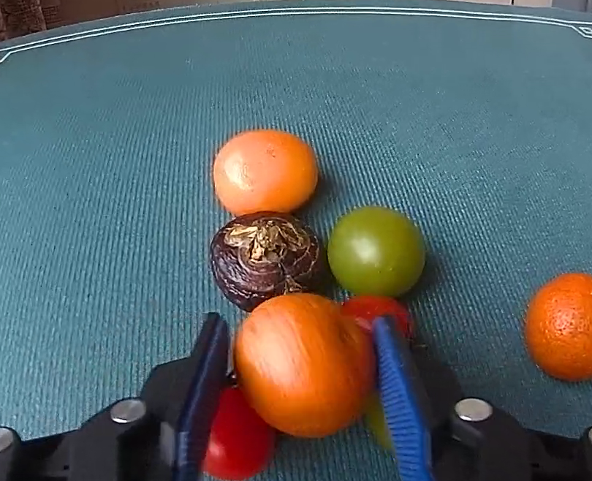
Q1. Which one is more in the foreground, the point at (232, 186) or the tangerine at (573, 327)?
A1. the tangerine at (573, 327)

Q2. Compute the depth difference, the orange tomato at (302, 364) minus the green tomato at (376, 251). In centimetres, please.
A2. -4.5 cm

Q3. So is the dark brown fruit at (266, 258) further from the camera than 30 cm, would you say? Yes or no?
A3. no

